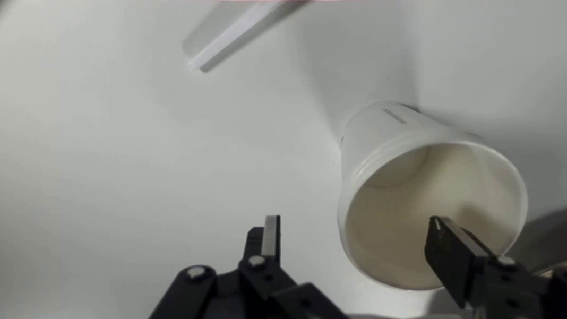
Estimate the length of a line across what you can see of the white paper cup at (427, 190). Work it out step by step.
Actual size: about 7.6 cm
Opposite edges: (388, 285), (453, 128)
Size in the image = sqrt((453 - 388)^2 + (285 - 128)^2) = 170 px
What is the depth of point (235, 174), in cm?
25.7
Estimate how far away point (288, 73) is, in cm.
22.3
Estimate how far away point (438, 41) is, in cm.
21.4
